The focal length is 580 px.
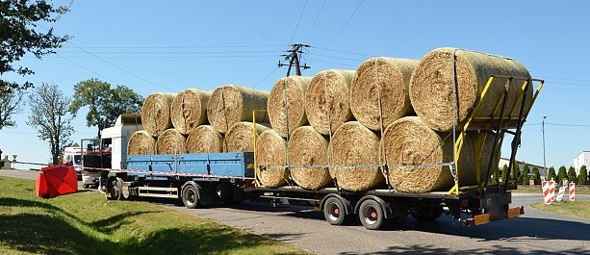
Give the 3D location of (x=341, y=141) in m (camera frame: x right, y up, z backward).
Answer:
(1.02, -0.32, -12.73)

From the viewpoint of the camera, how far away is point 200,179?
18.2 meters

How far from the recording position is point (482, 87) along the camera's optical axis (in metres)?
10.4

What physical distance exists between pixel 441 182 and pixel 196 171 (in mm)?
9356

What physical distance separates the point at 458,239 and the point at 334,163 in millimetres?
3281

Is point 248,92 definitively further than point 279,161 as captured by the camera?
Yes

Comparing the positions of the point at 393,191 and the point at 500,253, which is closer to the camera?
the point at 500,253

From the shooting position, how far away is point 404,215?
480 inches

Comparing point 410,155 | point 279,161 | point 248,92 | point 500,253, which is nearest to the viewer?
point 500,253

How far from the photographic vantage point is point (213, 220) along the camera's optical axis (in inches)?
559

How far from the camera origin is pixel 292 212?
1662 cm

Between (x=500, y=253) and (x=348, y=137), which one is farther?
(x=348, y=137)

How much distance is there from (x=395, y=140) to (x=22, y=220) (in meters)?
8.43

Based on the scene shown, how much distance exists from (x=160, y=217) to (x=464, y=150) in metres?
7.96

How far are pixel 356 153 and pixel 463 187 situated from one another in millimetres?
2425

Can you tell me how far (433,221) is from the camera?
13.7 m

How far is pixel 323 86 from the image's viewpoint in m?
13.4

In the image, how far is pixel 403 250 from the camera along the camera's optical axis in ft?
31.5

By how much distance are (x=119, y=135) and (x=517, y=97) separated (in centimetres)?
1538

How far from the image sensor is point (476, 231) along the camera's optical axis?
1200cm

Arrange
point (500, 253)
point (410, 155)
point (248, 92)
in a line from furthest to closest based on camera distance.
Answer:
point (248, 92), point (410, 155), point (500, 253)

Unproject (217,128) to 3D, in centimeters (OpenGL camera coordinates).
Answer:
(-240, -3, -1781)

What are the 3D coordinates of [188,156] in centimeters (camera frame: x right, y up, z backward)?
(-341, -92, -1847)
